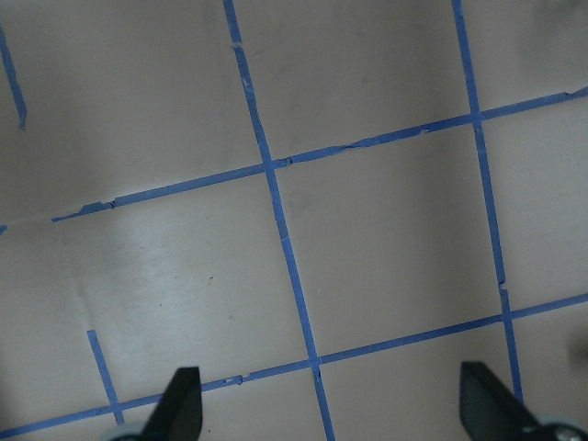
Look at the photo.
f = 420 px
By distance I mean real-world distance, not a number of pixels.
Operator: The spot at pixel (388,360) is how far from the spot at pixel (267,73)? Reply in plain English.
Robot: They're about 14.4 in apart.
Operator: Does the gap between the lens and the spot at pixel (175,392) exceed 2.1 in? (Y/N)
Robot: Y.
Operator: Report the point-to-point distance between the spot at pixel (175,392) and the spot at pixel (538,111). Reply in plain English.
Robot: Around 19.6 in.
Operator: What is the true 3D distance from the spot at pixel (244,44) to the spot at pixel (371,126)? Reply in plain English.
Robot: roughly 6.4 in
